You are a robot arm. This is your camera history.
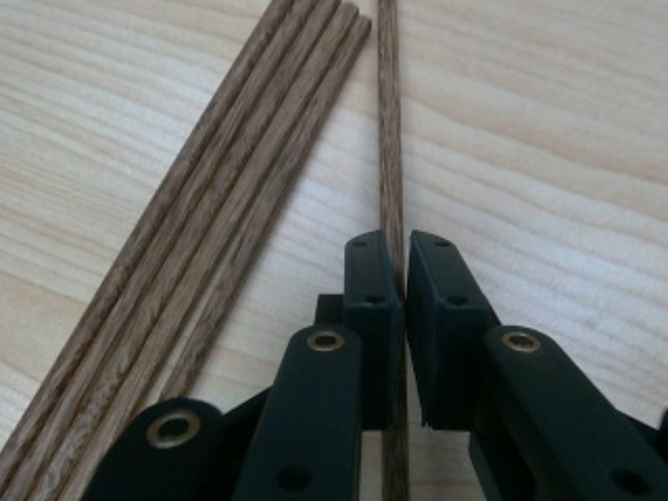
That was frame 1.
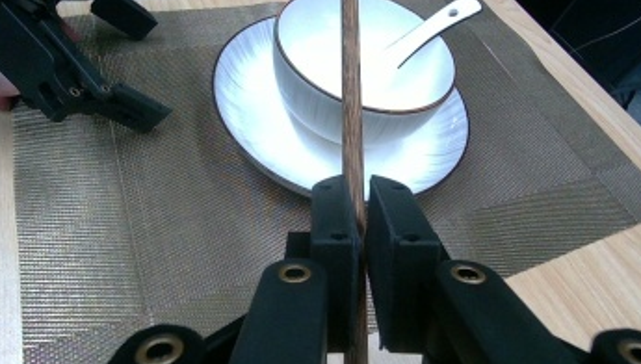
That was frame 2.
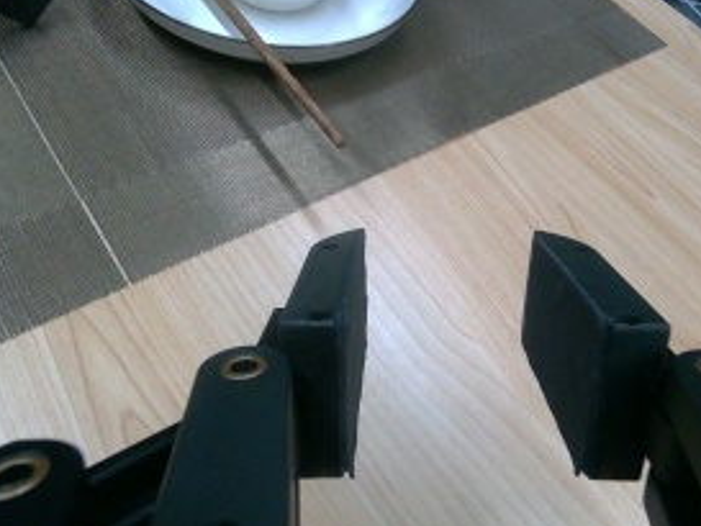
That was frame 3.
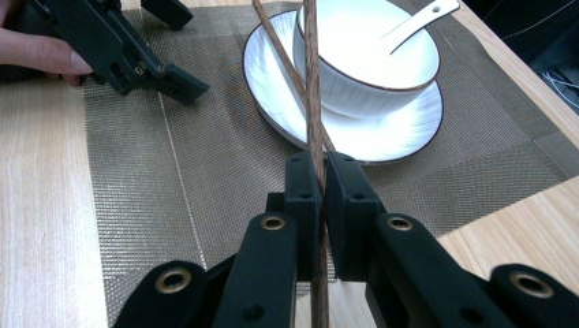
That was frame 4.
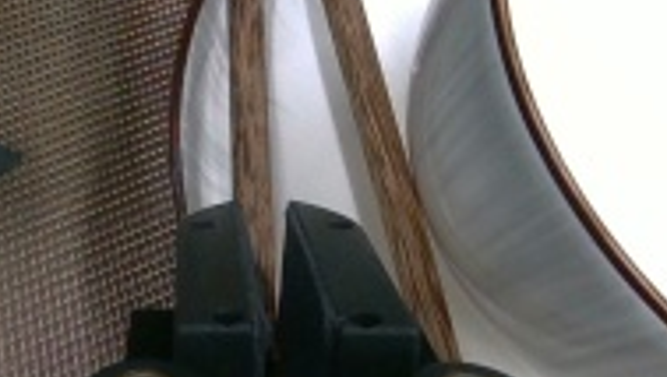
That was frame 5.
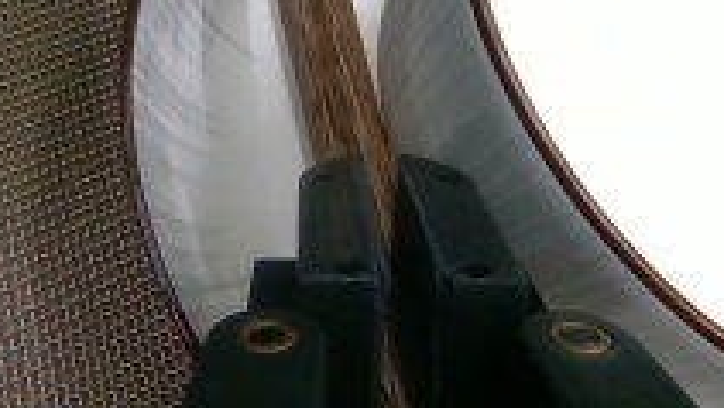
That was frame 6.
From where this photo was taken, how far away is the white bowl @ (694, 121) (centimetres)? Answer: 14.1 centimeters
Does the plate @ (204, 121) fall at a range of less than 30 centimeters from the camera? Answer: Yes
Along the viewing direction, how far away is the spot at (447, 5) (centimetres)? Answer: 9.5 centimeters
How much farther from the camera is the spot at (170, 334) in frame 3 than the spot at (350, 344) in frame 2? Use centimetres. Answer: 14.4 centimeters
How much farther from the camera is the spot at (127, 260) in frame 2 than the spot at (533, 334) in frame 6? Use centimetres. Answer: 14.6 centimeters
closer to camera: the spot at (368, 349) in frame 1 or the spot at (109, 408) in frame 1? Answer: The spot at (368, 349) in frame 1
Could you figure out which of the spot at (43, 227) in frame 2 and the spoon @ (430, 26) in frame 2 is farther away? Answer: The spoon @ (430, 26) in frame 2
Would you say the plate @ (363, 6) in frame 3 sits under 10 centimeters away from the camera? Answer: No
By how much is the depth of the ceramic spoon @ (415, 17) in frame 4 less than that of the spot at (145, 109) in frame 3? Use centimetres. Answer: 4.3 centimeters
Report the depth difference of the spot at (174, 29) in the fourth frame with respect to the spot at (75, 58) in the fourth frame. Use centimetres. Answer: 9.6 centimeters
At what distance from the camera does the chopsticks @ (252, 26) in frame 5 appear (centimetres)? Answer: 13.8 centimeters
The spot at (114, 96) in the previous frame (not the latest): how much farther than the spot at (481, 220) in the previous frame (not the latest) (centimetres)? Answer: 4.9 centimeters
